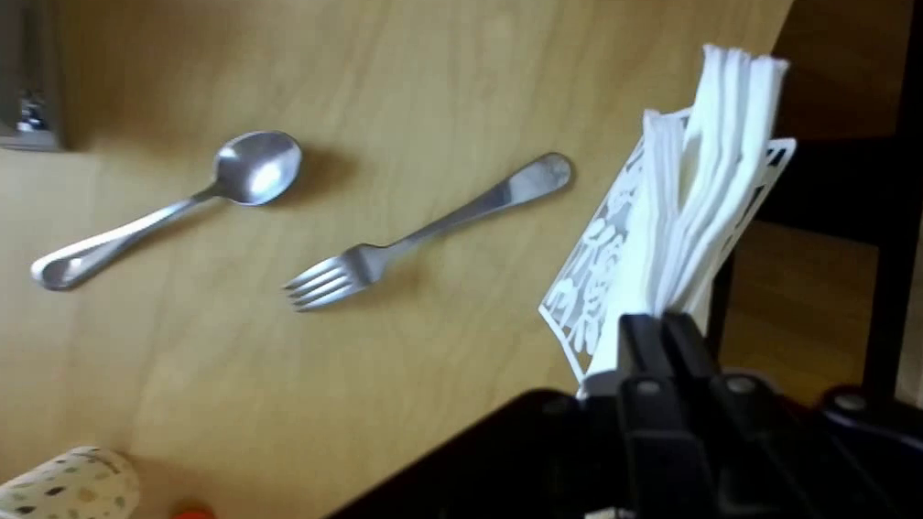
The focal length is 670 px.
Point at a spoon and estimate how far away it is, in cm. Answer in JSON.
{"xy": [255, 165], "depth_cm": 42.1}
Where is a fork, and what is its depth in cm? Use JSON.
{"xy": [341, 275], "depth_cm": 43.7}
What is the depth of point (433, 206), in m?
0.452
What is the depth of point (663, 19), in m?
0.445
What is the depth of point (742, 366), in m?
1.333
